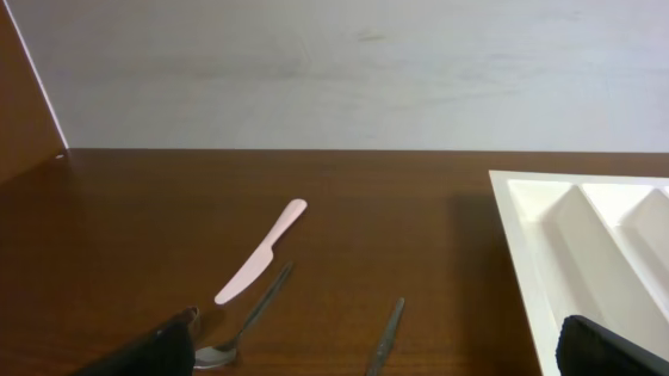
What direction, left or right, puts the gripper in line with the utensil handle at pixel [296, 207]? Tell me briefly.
Left, judging by the image.
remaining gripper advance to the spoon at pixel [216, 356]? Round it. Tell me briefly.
13 cm along the approach axis.
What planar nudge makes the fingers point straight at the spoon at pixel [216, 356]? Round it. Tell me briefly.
That's 12 cm to the left and 15 cm down.
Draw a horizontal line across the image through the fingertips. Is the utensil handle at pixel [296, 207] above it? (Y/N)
Y.
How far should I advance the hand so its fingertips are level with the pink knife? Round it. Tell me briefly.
25 cm more.
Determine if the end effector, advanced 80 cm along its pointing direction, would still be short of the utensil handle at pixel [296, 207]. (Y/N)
N
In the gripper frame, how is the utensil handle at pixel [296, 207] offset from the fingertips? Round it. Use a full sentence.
Move the gripper 10 cm to the left, 14 cm down and 34 cm forward.
